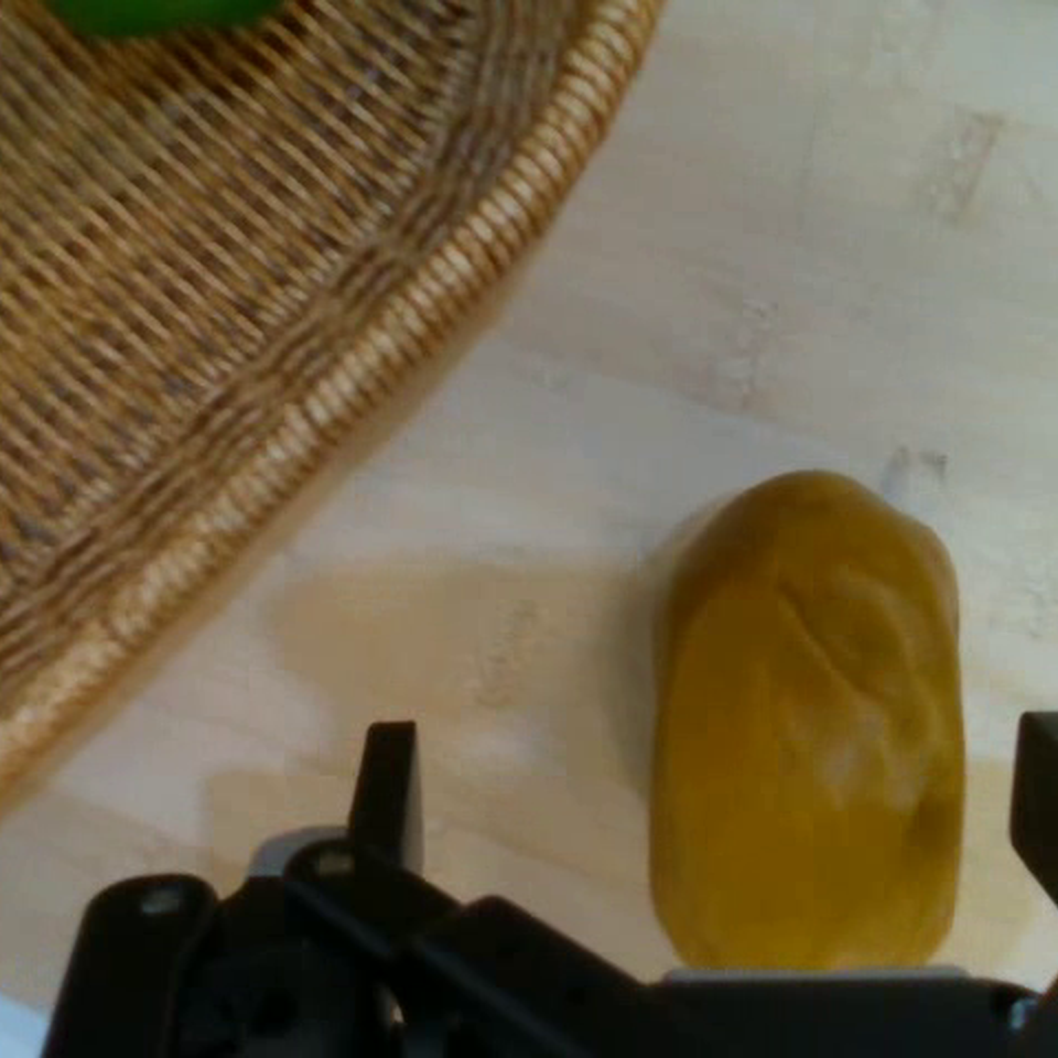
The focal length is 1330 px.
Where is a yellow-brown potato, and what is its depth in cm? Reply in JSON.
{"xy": [810, 715], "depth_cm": 20.7}
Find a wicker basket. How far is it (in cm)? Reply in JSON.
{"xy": [89, 397], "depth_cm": 28.3}
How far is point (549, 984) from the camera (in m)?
0.104
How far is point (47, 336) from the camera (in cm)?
28.7
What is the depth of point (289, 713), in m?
0.276
